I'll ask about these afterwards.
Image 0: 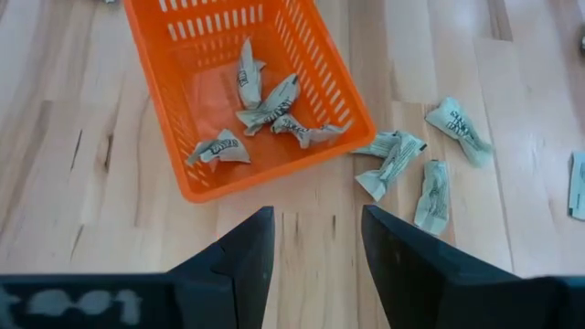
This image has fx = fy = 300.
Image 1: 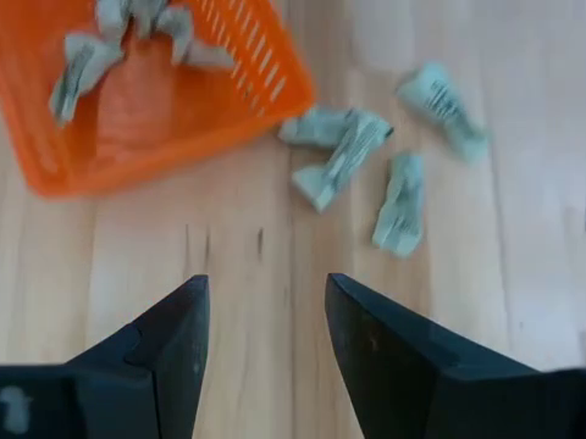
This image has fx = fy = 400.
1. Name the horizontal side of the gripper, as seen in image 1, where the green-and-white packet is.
Right
